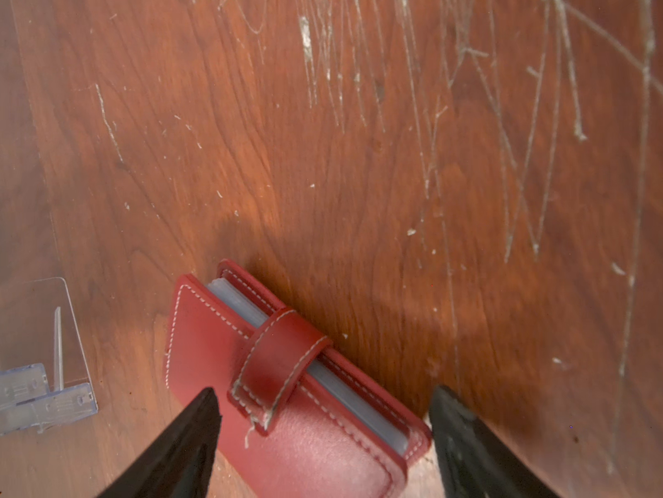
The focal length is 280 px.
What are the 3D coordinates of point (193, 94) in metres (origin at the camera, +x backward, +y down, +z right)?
(-0.138, -0.073, -0.070)

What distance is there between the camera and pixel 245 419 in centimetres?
10.3

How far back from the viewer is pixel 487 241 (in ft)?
0.298

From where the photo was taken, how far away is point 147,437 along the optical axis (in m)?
0.187

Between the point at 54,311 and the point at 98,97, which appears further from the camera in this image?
the point at 54,311

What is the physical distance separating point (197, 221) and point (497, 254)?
13.7cm

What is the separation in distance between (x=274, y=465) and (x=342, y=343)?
0.047m

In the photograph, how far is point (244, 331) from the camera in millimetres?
102

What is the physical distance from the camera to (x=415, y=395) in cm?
10.6

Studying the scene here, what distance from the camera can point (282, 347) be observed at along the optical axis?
0.097m

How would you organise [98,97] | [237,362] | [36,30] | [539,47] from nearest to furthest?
[539,47] → [237,362] → [98,97] → [36,30]

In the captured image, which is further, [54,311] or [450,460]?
[54,311]

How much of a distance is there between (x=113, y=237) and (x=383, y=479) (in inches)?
7.87

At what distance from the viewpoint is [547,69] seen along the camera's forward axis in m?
0.080

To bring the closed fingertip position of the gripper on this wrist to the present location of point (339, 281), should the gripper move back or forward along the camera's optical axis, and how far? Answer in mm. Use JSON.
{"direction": "forward", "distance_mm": 19}

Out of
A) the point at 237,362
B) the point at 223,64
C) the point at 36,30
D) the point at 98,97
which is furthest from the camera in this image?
the point at 36,30

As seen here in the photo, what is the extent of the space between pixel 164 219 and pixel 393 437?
0.151 meters

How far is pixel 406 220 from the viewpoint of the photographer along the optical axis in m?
0.101

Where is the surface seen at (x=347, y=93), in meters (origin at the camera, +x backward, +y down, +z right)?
(-0.105, -0.055, 0.006)

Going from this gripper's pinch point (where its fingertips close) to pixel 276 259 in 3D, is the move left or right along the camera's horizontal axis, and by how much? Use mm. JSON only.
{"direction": "left", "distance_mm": 22}

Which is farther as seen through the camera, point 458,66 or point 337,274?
point 337,274

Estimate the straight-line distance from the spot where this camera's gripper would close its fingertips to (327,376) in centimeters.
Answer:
0.8

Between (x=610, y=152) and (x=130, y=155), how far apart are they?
0.714 ft

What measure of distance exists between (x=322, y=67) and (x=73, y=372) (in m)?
0.284

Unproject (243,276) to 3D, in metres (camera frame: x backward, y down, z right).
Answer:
(-0.119, 0.011, -0.038)

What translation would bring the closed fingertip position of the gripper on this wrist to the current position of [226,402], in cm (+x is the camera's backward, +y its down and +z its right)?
(-1.2, 0.7, -3.7)

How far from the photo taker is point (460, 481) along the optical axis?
0.083 m
